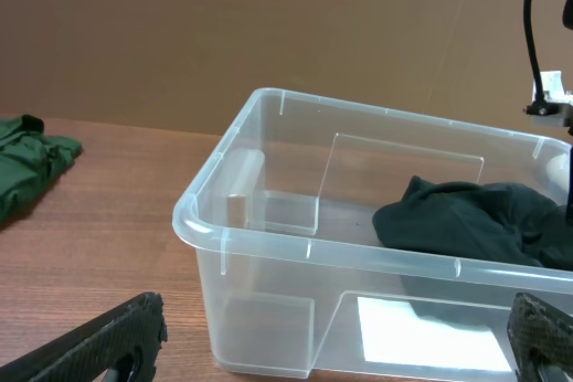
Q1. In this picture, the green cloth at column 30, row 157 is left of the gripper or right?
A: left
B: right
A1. A

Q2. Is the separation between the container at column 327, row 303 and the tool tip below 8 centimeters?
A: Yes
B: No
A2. B

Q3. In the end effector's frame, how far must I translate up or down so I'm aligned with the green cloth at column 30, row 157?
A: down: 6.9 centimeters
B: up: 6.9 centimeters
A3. A

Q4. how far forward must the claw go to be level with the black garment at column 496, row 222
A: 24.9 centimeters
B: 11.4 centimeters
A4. A

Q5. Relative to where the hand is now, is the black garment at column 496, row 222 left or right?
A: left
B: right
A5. B

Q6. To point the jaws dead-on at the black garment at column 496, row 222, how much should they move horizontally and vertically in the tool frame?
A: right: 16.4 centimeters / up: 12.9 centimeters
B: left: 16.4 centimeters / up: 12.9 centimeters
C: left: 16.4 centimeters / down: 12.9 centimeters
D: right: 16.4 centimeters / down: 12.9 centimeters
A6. D

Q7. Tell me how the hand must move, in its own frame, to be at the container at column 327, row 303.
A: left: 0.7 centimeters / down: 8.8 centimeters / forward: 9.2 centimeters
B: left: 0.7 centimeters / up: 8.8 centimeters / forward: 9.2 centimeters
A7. A

